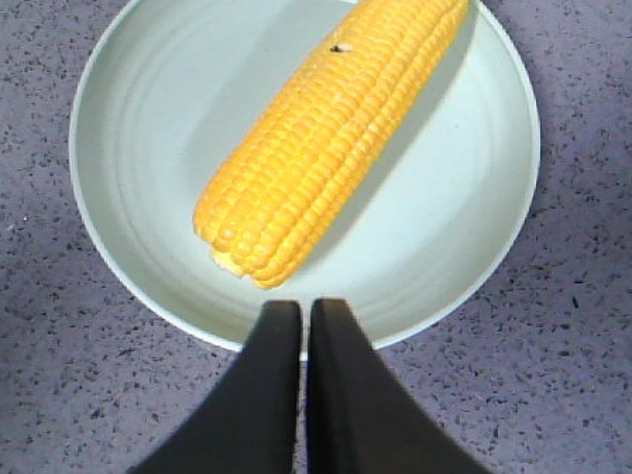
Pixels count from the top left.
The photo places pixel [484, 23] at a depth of 30.6 cm.
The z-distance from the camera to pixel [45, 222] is 30.2 cm.
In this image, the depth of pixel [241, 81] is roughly 31.7 cm.
